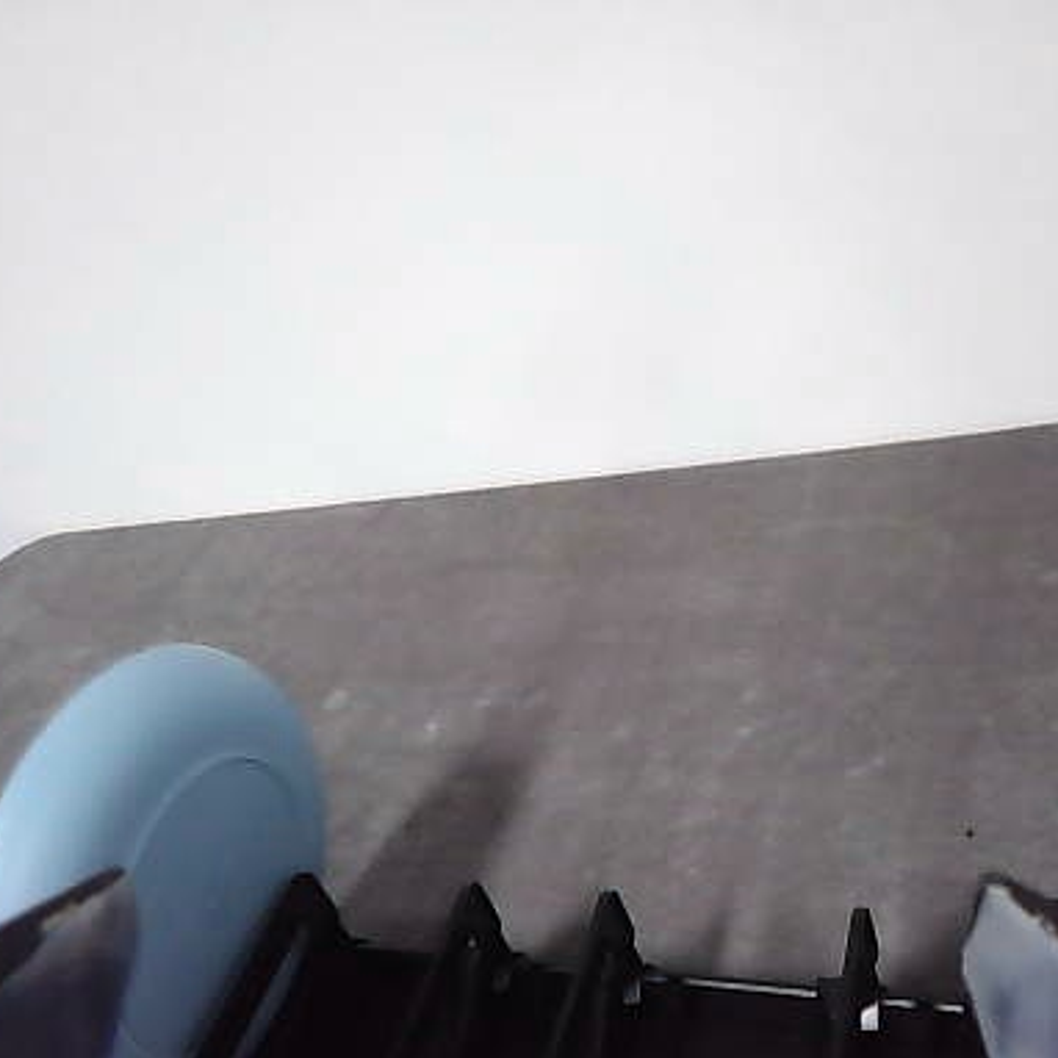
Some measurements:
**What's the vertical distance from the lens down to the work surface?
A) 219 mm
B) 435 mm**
B)

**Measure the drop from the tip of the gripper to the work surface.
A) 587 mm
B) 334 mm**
B)

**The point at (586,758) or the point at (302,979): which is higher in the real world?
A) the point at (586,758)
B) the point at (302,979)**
B)

